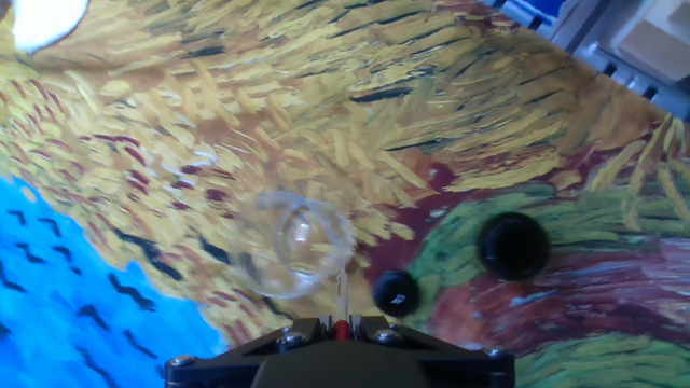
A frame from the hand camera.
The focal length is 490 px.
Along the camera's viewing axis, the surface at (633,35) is 0.400 metres out.
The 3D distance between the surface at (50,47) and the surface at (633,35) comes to 0.599 metres.
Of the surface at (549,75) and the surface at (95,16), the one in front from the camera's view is the surface at (549,75).
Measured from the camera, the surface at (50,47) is 0.561 metres away.
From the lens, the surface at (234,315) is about 0.505 metres away.
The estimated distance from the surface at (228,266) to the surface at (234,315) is 0.050 metres.
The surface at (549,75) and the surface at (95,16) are 0.491 metres apart.
